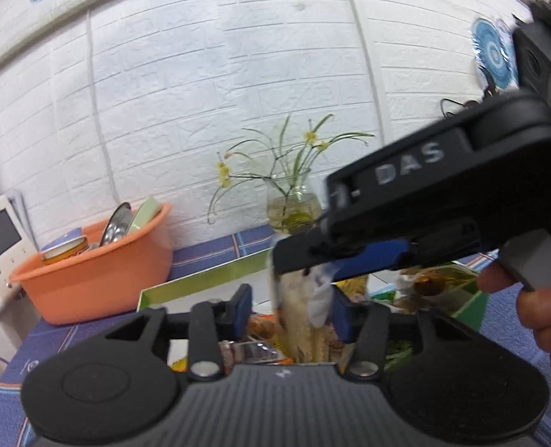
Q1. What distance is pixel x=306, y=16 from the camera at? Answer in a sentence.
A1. It's roughly 50 cm from the lens.

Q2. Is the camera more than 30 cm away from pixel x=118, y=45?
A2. Yep.

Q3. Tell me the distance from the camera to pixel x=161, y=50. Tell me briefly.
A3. About 46 cm.

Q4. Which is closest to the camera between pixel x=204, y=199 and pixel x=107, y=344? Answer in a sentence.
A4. That would be pixel x=107, y=344.

